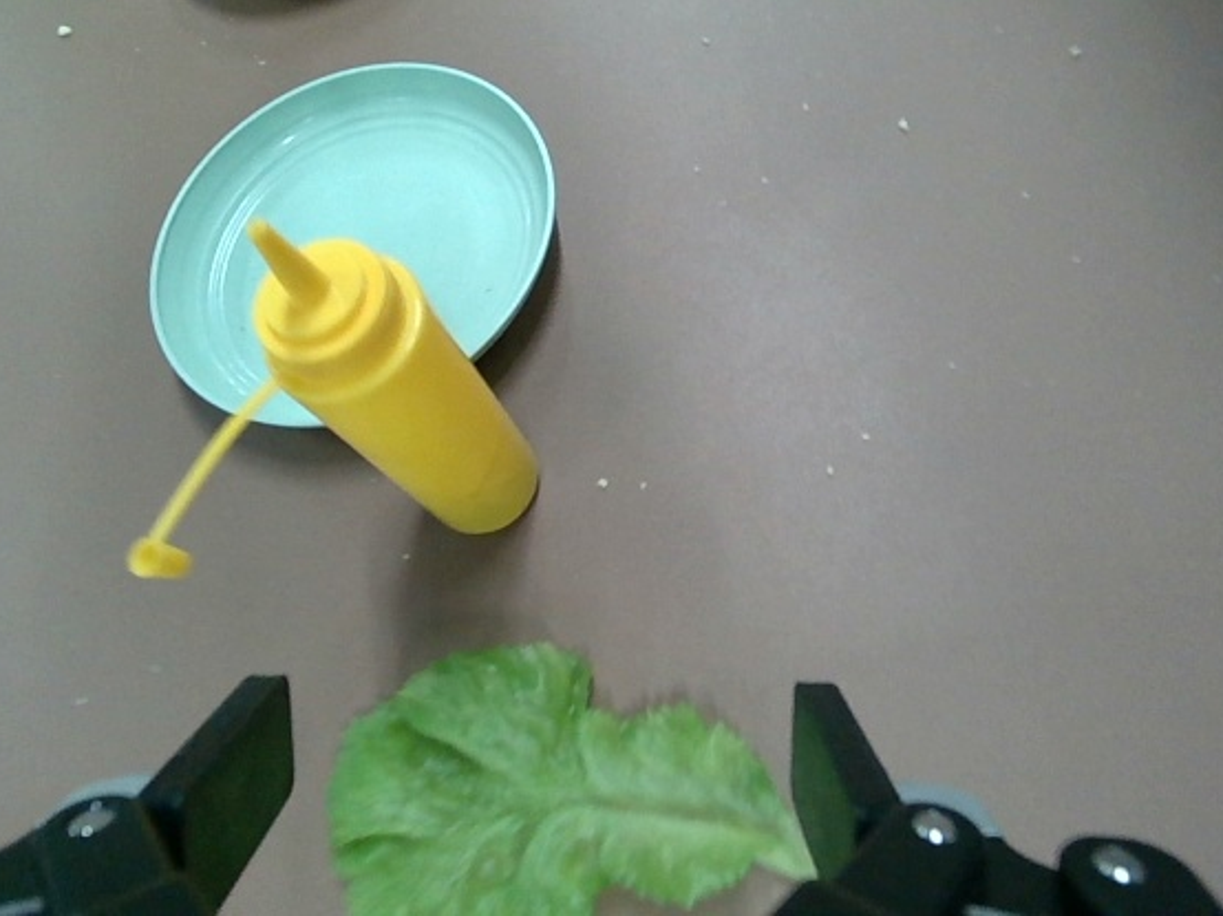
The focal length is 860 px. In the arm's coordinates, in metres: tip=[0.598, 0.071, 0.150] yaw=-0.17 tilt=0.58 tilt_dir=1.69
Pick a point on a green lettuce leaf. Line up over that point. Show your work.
Green lettuce leaf: at (491, 795)
Going straight down, the gripper lands at: (652, 738)
Gap right in the image ≈ -0.058 m
Gap up in the image ≈ -0.018 m
Image right, in the arm's axes = (cos(yaw), sin(yaw)) = (cos(-0.17), sin(-0.17)) = (0.986, -0.169)
Image up, in the arm's axes = (-sin(yaw), cos(yaw)) = (0.169, 0.986)
Move = gap right × image right + gap up × image up = -0.058 × (0.986, -0.169) + (-0.018) × (0.169, 0.986) = (-0.060, -0.008) m
Target = tip + move = (0.598, 0.071) + (-0.060, -0.008) = (0.538, 0.063) m
Length of the move = √((-0.060)² + (-0.008)²) = 0.061 m
Already lined up (within 0.02 m)? 0.061 ≥ 0.02, so no
